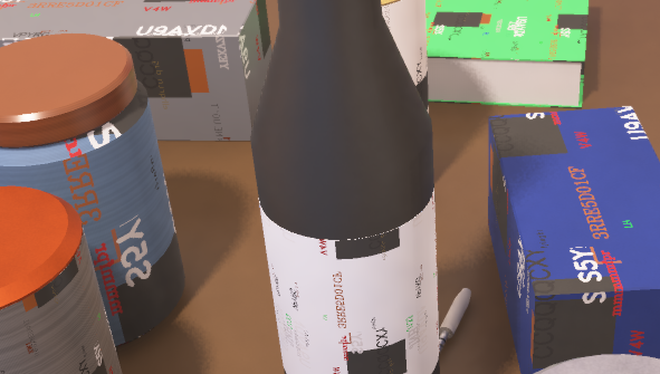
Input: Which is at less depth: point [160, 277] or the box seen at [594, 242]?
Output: the box seen at [594, 242]
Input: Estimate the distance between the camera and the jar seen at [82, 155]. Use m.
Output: 0.393 m
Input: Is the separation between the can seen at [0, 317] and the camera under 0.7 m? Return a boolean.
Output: true
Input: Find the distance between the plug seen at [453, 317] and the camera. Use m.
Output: 0.443 m
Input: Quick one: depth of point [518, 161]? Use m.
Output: 0.437 m
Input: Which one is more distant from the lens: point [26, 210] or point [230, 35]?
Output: point [230, 35]
